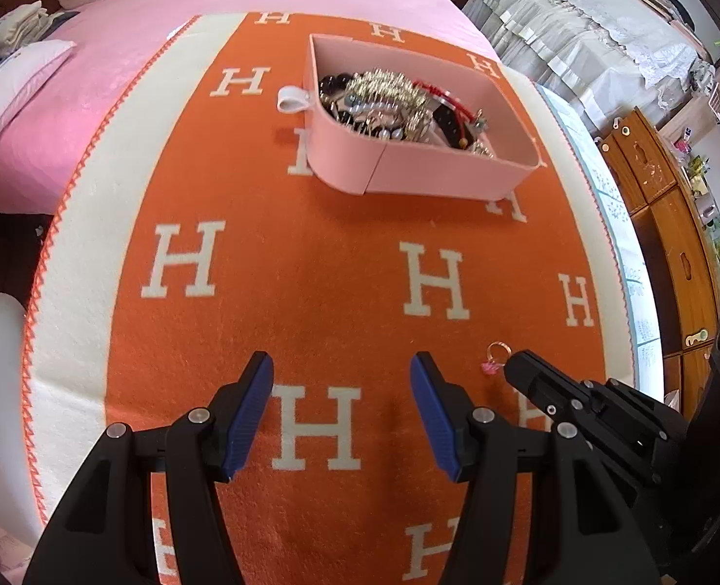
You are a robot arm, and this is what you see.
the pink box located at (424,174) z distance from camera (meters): 0.176
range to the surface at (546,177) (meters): 0.257
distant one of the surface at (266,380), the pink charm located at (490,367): pink charm located at (490,367)
